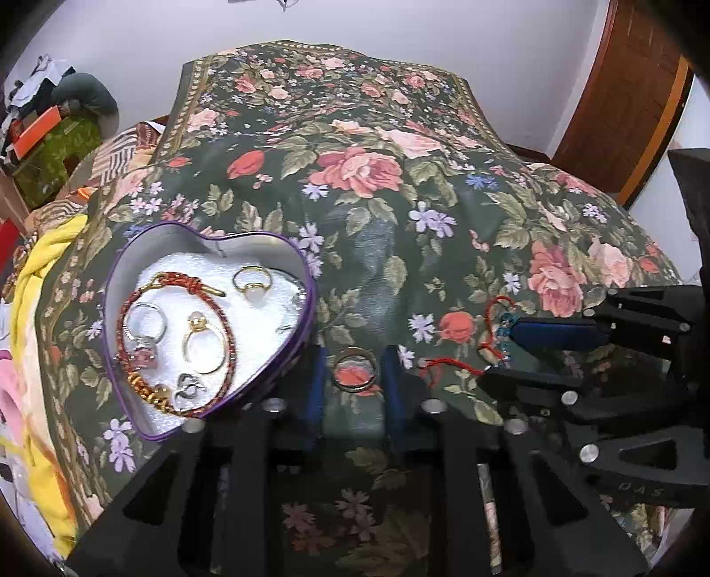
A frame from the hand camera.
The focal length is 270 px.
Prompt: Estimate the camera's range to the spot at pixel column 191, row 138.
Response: It's 316 millimetres away.

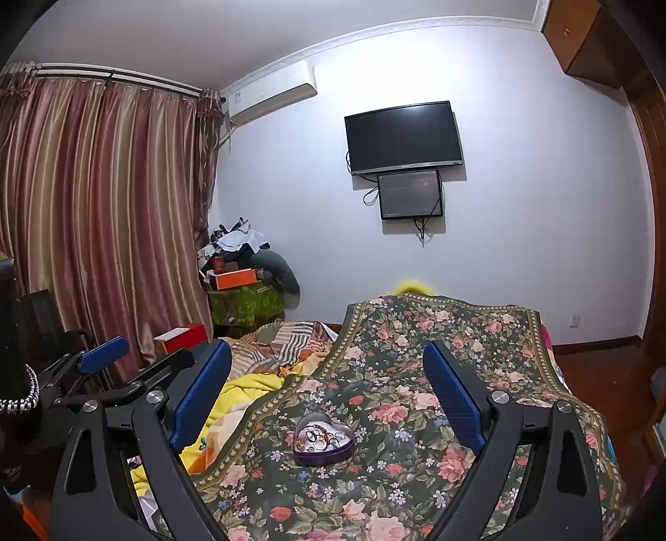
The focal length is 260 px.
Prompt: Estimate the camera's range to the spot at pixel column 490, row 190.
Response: It's 1294 millimetres away.

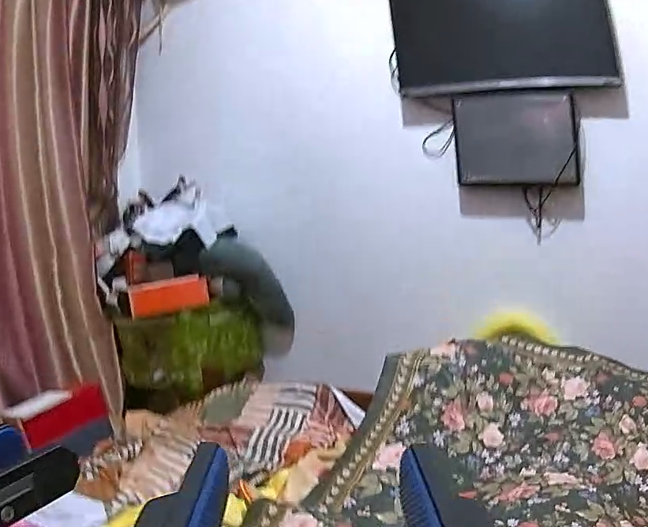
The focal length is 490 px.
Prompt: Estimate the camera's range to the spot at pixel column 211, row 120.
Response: It's 2052 millimetres away.

